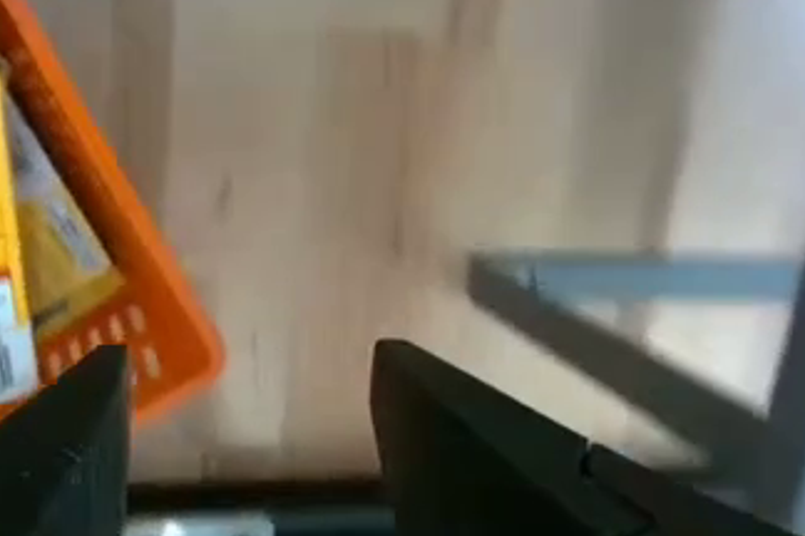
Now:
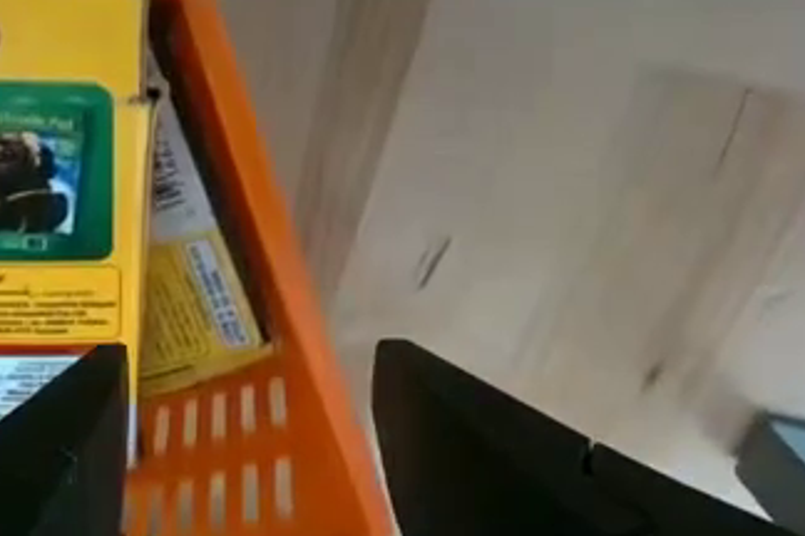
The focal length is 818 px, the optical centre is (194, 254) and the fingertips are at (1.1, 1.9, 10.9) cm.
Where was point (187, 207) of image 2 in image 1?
[38, 172]
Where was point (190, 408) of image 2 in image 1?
[73, 345]
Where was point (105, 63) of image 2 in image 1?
out of view
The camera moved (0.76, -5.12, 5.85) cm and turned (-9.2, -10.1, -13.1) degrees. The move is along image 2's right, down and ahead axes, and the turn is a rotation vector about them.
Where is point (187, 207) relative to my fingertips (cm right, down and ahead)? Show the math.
In image 1: (38, 172)
Lens distortion: small
Without the rotation = (38, 172) rotated by (9.2, 10.1, 13.1) degrees = (219, 22)
Parallax in y = 22 − 207 = -185 px
Pixels from centre = 22 − 254 = -232 px
Depth = (focal length × move down − pixels from centre × move ahead) / parallax = (818 × (-5.12) − (-232) × 5.85) / (-185) = (-4188.16 − (-1357.2)) / (-185) = -2830.96 / (-185) = 15.3 cm
Right of the camera = (x − centre x) × depth / focal length = (187 − 194) × 15.3 / 818 = -0.1 cm
Down from the camera = (y − centre y) × depth / focal length = (207 − 254) × 15.3 / 818 = -0.9 cm
Offset = (right, down, depth) − fingertips = (-0.1, -0.9, 15.3) − (1.1, 1.9, 10.9) = (-1.2, -2.8, 4.4) cm
Would closing now pinch that exact spot? no
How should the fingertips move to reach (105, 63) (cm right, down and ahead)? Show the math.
In image 1: out of view, so can't triangulate
Estimated depth ≈ 10.7 cm
Right of the camera = (x − centre x) × depth / focal length = (105 − 194) × 10.7 / 818 = -1.2 cm
Down from the camera = (y − centre y) × depth / focal length = (63 − 254) × 10.7 / 818 = -2.5 cm
Offset = (right, down, depth) − fingertips = (-1.2, -2.5, 10.7) − (1.1, 1.9, 10.9) = (-2.3, -4.4, -0.2) cm
Would closing now pinch that exact spot? no
